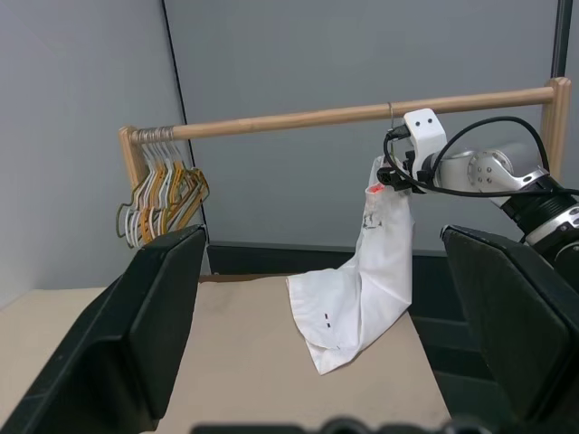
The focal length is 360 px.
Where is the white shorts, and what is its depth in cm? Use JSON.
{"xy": [362, 290], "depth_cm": 57.7}
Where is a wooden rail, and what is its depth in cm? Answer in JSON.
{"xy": [299, 117], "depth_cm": 68.9}
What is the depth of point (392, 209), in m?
0.550
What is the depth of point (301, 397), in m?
0.419
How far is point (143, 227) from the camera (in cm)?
61.7
